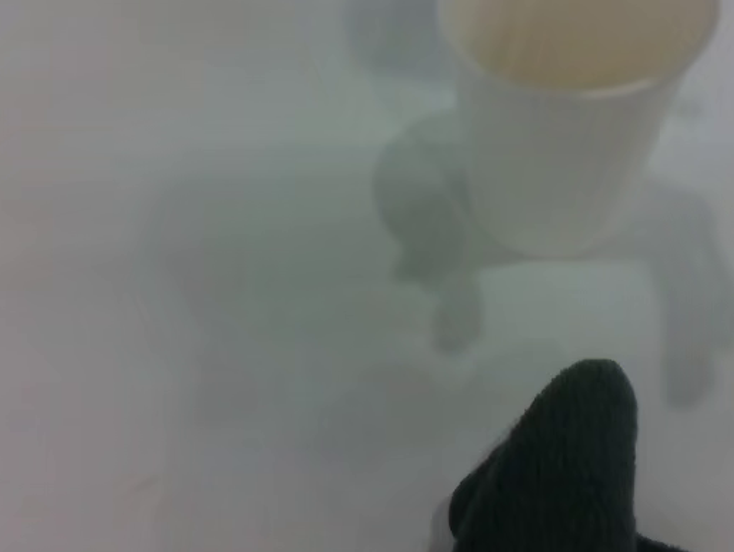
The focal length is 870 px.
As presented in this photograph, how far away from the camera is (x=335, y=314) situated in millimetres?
269

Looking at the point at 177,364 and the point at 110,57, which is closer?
the point at 177,364

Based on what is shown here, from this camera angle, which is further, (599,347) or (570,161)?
(599,347)

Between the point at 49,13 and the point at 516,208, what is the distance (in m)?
0.216

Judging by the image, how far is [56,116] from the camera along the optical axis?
1.059 feet

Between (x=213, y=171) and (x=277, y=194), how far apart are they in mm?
26

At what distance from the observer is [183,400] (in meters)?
0.256

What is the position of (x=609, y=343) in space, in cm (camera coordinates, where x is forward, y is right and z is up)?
(25.8, 7.2, -2.0)

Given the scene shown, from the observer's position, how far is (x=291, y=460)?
0.244 meters

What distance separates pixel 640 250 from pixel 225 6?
19.0 centimetres

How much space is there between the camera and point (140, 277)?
281mm

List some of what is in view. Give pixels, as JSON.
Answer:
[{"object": "cup", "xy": [577, 83]}]

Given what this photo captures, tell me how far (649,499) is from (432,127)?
14.6 centimetres

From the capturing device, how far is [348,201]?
29.3 centimetres

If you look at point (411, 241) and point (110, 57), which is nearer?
point (411, 241)

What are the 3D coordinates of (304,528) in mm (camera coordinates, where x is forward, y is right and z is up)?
(233, -17, -67)

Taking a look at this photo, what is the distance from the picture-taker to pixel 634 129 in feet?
0.731

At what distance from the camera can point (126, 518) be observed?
23.8 cm
